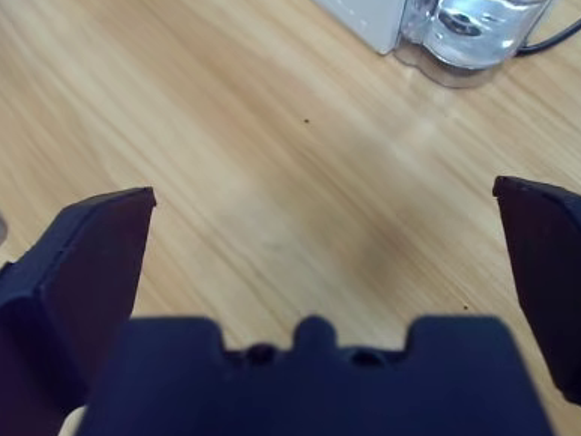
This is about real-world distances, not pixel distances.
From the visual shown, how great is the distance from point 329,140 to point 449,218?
95mm

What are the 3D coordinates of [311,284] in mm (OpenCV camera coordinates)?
(13, 42, 278)

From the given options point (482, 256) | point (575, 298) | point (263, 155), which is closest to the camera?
point (575, 298)

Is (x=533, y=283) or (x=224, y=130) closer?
(x=533, y=283)

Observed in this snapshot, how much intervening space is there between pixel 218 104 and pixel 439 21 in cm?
15.5

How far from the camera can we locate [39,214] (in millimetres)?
304

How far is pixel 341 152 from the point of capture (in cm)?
30.1

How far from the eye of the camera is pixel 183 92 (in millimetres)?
322

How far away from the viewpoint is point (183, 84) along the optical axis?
0.324m

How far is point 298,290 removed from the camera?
27.8 centimetres

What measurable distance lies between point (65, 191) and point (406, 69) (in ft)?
0.820

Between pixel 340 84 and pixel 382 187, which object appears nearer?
pixel 382 187

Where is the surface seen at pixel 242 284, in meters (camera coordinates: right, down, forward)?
(-0.030, 0.042, 0.282)

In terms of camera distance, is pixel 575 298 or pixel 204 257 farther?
pixel 204 257

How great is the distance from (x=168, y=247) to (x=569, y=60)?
0.307 m

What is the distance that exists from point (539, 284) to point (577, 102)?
0.265 m

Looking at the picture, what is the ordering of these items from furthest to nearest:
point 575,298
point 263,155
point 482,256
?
point 263,155 > point 482,256 > point 575,298

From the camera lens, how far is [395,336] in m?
0.266

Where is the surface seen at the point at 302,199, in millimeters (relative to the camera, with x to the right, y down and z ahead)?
(8, -12, 294)

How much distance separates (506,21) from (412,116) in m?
0.082

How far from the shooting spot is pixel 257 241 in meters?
0.289

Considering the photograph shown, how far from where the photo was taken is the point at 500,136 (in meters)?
0.296

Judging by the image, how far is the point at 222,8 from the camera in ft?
1.114
